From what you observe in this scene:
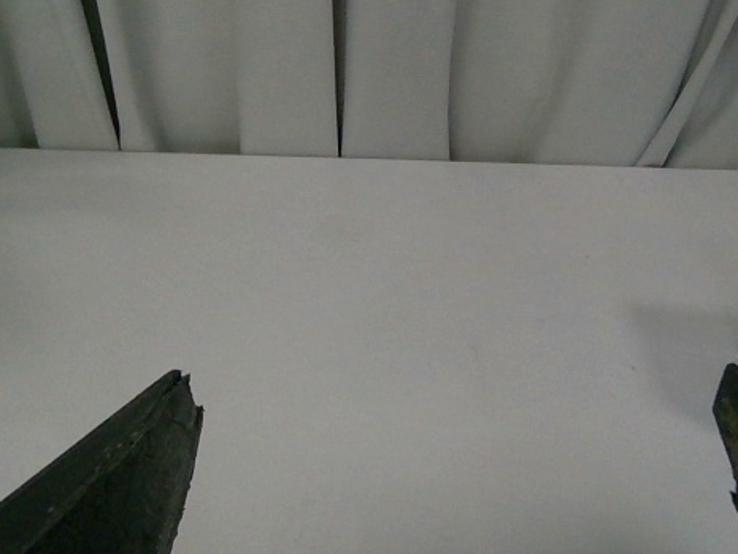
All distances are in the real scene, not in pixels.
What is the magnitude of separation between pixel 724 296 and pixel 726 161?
22.5 centimetres

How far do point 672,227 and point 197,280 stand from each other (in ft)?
1.304

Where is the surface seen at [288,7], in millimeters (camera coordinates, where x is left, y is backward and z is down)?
(66, -512, -219)

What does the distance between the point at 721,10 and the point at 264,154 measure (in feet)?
1.385

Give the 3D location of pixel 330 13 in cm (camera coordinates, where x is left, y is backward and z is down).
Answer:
(3.1, -51.5, -21.5)

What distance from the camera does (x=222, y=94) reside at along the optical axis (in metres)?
0.592

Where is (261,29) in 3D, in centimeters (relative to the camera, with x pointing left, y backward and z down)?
(9.0, -52.7, -20.6)

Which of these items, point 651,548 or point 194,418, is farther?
point 651,548

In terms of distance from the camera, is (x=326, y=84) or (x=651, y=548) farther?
(x=326, y=84)

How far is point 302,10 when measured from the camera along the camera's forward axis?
20.20 inches

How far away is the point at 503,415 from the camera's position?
365 millimetres

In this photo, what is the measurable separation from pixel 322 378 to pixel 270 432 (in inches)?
1.93

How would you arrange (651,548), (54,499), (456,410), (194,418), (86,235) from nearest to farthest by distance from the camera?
(54,499) < (194,418) < (651,548) < (456,410) < (86,235)

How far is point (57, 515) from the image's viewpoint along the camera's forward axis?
6.8 cm

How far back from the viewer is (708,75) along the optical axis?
0.553 meters

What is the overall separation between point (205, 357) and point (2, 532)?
0.338 meters

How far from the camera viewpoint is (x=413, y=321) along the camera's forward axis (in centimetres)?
42.6

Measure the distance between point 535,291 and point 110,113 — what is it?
42.5 cm

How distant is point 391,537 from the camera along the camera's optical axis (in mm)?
302

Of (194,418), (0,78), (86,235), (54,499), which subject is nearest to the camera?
(54,499)

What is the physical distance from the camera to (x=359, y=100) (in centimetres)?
57.4

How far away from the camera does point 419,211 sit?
552 millimetres

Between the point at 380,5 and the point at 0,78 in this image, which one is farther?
the point at 0,78
